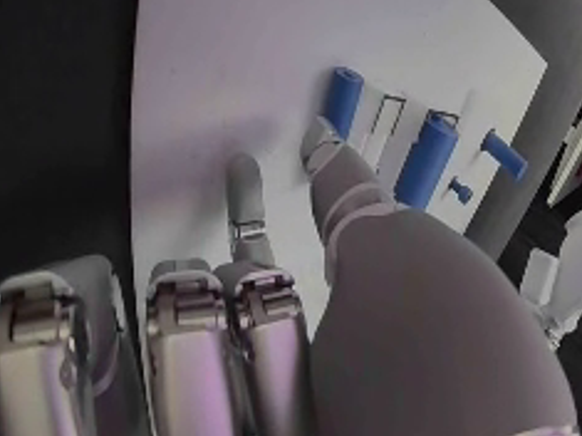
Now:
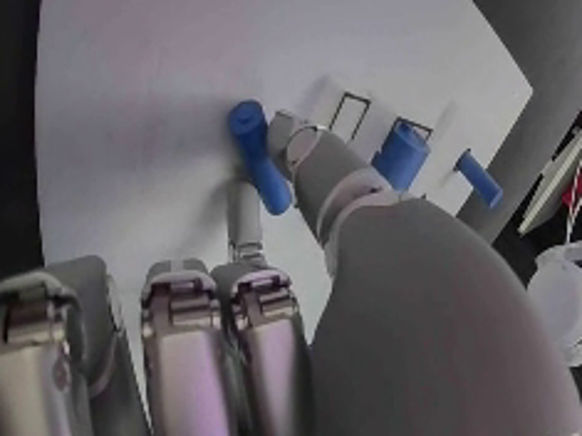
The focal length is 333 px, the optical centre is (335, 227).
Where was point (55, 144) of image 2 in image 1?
[145, 169]
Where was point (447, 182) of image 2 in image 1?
[474, 162]
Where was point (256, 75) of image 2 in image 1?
[307, 90]
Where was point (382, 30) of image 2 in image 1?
[409, 36]
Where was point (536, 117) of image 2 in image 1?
[553, 89]
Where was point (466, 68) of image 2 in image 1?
[483, 55]
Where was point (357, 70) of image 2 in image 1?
[391, 74]
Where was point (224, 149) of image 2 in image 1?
[285, 158]
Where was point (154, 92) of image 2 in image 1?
[228, 115]
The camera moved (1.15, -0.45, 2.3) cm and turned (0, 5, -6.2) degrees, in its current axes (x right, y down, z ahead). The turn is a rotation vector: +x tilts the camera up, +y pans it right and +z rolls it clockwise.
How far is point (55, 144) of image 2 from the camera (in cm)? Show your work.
Same point in image 1: (145, 169)
Lens distortion: too large to triangulate
Depth: about 8.4 cm
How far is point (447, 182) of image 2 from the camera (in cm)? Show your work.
Same point in image 1: (474, 162)
Lens distortion: too large to triangulate
Depth: about 28.7 cm
